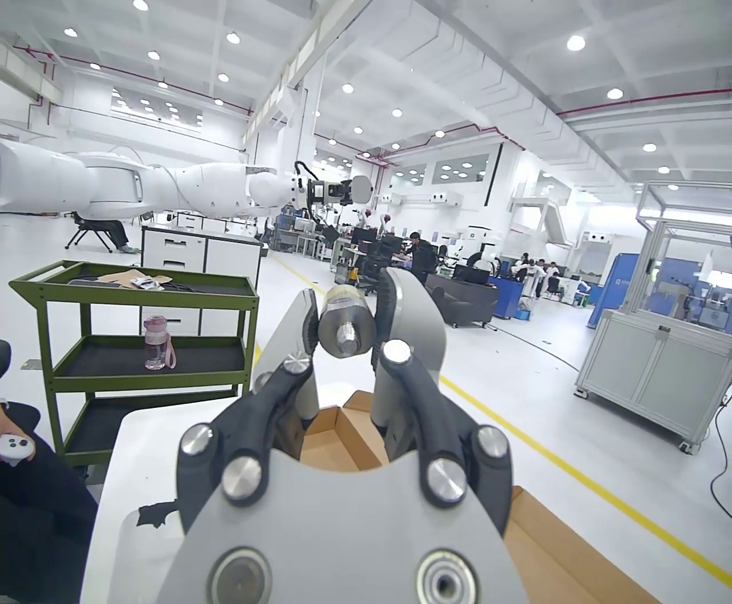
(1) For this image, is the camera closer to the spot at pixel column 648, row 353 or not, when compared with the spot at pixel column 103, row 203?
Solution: Nope.
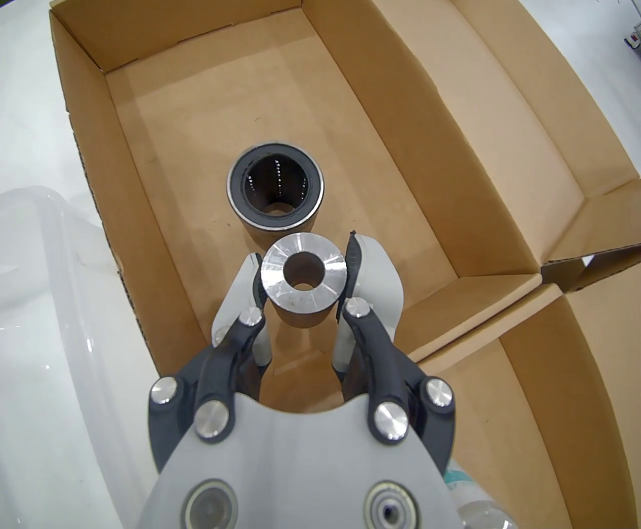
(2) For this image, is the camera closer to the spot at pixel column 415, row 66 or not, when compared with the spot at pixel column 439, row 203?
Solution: Yep.
